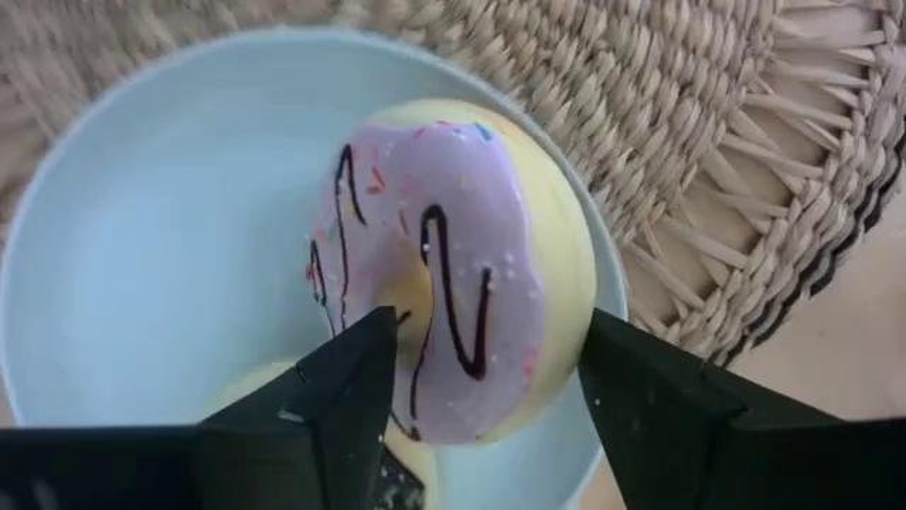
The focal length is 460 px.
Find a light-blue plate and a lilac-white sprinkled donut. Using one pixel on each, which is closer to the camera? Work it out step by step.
Light-blue plate: pixel (156, 295), depth ≈ 14.7 cm
Lilac-white sprinkled donut: pixel (450, 240), depth ≈ 9.2 cm
Depths: 9.2 < 14.7
Closer to the camera: lilac-white sprinkled donut
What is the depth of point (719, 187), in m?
0.157
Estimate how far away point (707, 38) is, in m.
0.148
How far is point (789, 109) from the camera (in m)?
0.153
